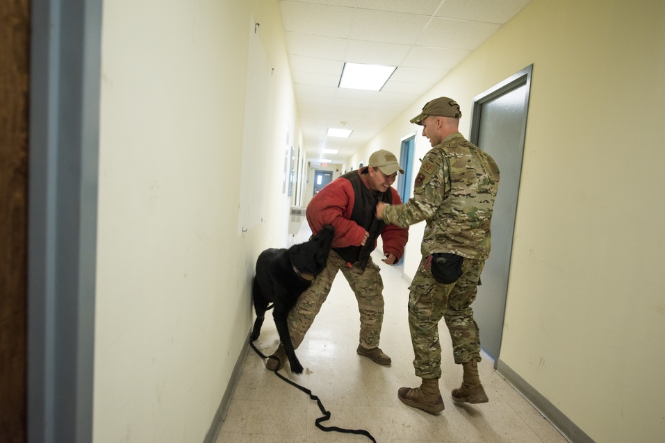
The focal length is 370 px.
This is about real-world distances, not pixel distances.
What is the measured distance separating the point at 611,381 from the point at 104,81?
6.97 ft

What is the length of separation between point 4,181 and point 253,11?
5.55 feet

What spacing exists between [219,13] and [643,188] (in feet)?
5.97

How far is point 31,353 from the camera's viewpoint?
22.0 inches

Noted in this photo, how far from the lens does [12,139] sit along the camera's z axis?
1.66 ft

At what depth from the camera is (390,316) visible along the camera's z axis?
3558 millimetres

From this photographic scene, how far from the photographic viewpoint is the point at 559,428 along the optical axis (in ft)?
6.22

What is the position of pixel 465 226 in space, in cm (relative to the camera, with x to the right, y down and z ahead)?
(66, 2, 181)

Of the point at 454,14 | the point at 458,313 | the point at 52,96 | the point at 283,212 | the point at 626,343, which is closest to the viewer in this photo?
the point at 52,96

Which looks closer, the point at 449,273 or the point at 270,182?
the point at 449,273

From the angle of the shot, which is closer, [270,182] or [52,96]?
[52,96]

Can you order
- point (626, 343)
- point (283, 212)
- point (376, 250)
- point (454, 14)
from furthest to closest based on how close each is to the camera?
point (376, 250) > point (283, 212) > point (454, 14) > point (626, 343)

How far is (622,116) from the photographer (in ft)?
5.51

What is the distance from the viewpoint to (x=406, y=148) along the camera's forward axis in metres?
6.02

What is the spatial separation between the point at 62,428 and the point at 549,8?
2996 mm

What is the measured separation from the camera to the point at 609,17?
1.81 metres

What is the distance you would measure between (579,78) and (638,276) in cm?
110

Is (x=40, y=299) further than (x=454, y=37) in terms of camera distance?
No

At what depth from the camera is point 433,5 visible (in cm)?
263

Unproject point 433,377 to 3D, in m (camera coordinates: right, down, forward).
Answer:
(0.55, 0.85, 1.99)

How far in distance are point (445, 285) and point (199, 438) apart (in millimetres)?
1295

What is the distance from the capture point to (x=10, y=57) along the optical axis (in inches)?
19.4

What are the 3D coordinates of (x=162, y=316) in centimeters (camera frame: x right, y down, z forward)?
(-44, 24, 94)
